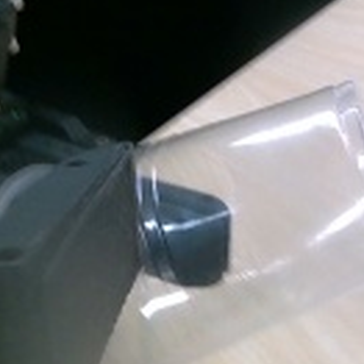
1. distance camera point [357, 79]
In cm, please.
Approximately 46.0 cm
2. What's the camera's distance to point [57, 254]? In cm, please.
Approximately 7.4 cm
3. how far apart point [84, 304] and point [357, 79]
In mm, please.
Approximately 418 mm
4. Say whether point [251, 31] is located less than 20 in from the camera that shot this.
Nope
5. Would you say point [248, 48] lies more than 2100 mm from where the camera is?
Nope
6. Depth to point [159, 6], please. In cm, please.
Approximately 110.5 cm
